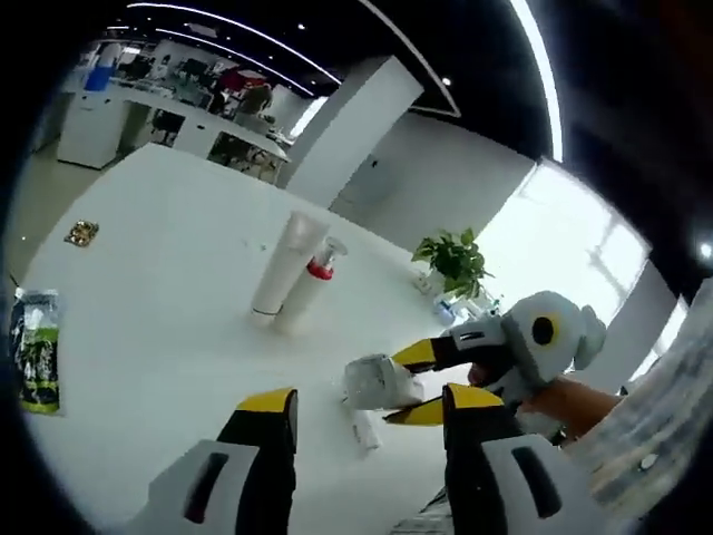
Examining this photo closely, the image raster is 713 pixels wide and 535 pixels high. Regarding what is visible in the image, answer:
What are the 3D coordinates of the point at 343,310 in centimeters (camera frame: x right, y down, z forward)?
(-5.2, 6.4, 52.4)

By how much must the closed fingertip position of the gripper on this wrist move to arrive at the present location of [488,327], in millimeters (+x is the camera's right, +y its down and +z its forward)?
(114, -9, 68)

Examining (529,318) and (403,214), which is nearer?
(529,318)

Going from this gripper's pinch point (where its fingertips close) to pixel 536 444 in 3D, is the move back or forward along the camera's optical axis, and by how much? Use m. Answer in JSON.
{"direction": "back", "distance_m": 0.080}

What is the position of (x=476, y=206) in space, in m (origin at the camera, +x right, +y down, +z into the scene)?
(1.226, -0.841, 2.346)

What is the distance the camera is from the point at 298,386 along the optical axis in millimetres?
288

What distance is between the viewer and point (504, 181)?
2159mm

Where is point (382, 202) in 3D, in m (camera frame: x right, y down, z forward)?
(0.216, -1.088, 3.098)

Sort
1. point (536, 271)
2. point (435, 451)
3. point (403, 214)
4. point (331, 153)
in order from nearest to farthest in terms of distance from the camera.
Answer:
point (435, 451), point (536, 271), point (331, 153), point (403, 214)

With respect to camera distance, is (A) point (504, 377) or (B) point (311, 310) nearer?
(A) point (504, 377)

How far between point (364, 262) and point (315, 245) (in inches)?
24.03

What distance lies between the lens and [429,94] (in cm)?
249.4

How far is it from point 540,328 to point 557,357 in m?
0.029

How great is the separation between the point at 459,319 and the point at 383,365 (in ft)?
3.690

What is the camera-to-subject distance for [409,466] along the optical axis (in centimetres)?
27.1

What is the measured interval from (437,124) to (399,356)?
359.7cm

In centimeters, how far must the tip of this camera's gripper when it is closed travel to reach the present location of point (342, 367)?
27.0

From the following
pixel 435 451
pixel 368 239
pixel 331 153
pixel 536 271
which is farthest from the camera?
pixel 331 153

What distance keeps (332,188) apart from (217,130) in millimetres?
1586

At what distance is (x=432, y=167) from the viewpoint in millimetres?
2711

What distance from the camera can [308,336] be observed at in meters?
0.382

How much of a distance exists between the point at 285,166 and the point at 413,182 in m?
1.649

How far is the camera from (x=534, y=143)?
1891 mm

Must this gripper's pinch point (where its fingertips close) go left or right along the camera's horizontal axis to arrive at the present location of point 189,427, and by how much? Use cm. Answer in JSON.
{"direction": "left", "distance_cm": 17.1}

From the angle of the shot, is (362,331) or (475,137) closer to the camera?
(362,331)

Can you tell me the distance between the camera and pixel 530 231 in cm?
196.7

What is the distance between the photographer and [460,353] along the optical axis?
17.6 centimetres
